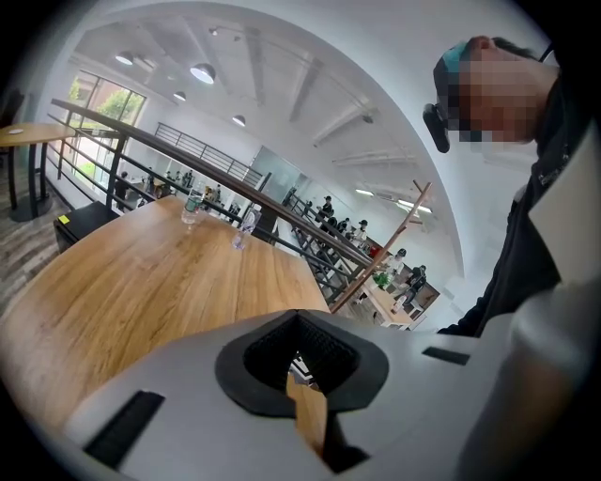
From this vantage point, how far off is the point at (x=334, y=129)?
Roughly 340.8 centimeters.
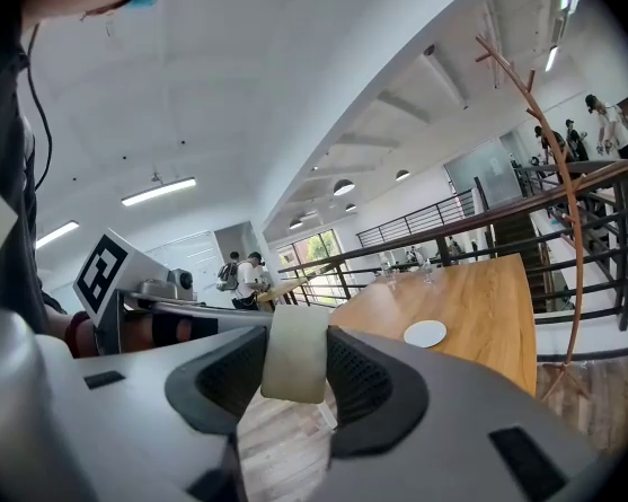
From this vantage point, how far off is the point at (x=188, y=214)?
Roughly 308.6 centimeters.
